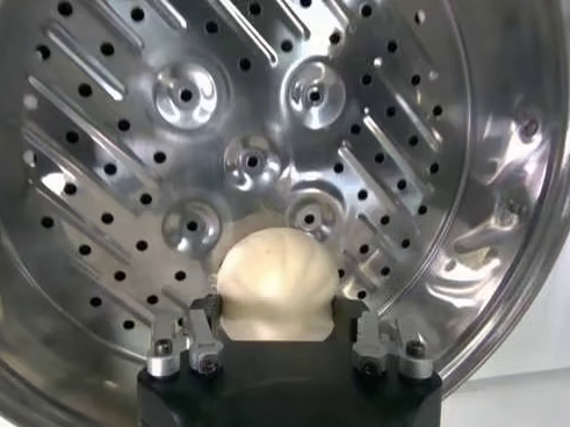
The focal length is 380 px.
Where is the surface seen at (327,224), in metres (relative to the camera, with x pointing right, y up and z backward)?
(0.027, -0.007, -0.244)

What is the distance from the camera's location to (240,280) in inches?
8.82

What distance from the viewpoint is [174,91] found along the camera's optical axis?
0.202 m

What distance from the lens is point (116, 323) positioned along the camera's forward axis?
0.227 m

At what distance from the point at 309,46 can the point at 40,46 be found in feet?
0.458

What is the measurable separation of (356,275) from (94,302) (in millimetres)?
167

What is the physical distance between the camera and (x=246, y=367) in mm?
148

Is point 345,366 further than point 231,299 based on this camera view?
No

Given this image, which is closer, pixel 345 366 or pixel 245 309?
pixel 345 366

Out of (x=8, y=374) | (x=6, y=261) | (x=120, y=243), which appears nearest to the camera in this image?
(x=8, y=374)

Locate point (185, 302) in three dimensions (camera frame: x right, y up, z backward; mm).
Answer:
(-68, -60, -254)

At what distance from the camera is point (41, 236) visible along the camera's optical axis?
20.1 centimetres

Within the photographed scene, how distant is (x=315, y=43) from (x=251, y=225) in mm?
111

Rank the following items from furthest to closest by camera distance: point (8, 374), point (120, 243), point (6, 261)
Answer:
point (120, 243)
point (6, 261)
point (8, 374)

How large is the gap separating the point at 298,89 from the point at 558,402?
54.4 cm

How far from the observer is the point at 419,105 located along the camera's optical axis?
0.238m

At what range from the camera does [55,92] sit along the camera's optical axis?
188mm

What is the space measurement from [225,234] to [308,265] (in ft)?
0.175

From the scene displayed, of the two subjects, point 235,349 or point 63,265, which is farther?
point 63,265

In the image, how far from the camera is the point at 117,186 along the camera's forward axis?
0.209 m

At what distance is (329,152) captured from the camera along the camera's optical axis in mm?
233

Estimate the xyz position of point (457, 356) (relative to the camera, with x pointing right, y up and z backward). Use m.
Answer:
(0.091, -0.075, -0.206)

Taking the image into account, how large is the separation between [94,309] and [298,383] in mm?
144
